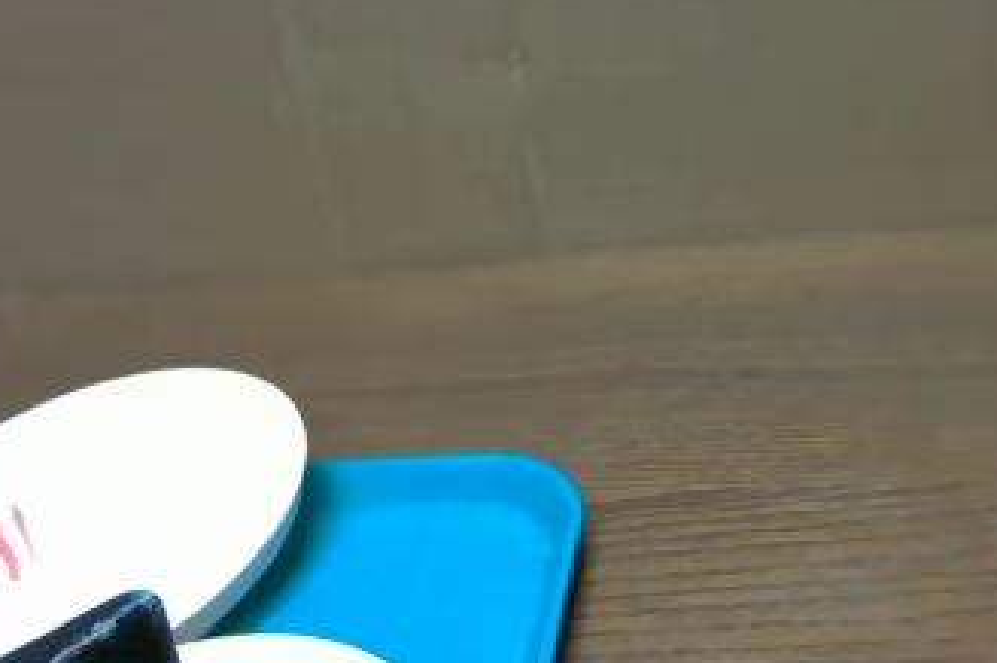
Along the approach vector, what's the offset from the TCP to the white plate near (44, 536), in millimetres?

That'd be 258 millimetres.

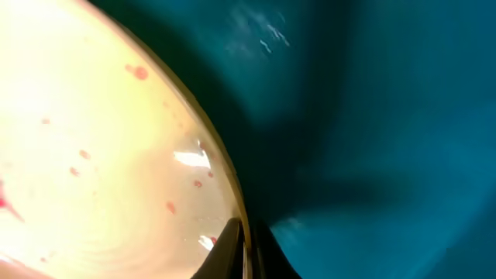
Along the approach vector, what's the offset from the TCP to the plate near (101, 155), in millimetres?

That'd be 7 millimetres.

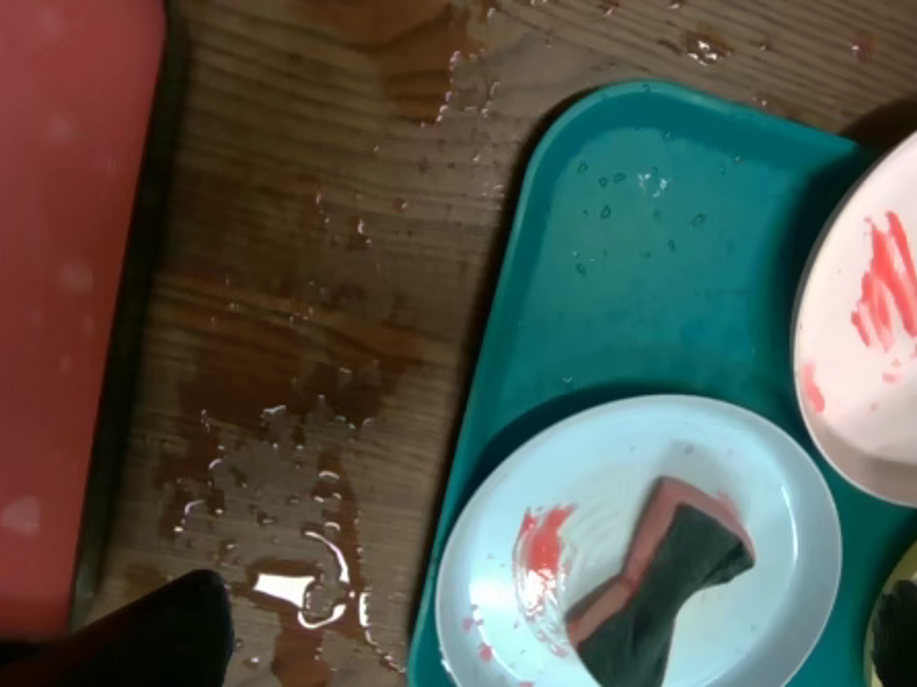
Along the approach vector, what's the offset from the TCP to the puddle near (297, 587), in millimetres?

That'd be 149 millimetres.

